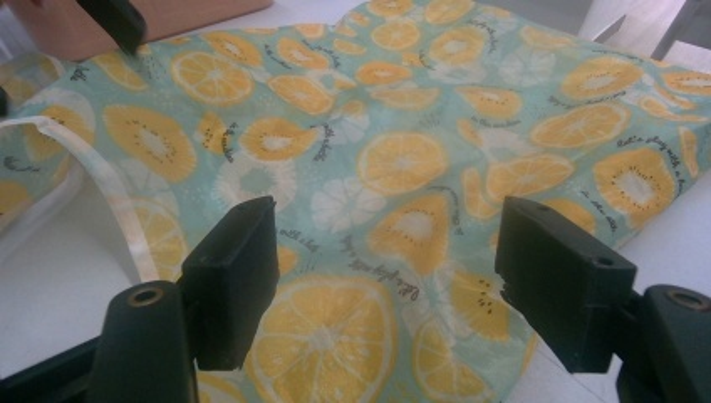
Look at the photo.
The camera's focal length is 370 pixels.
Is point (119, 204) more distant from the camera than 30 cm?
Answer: No
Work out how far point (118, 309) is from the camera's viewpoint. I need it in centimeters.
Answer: 6 cm
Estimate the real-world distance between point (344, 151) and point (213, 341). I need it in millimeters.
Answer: 167 mm
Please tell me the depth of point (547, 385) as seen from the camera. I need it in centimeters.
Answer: 16 cm
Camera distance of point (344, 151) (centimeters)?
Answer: 22 cm
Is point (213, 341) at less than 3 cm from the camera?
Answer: No
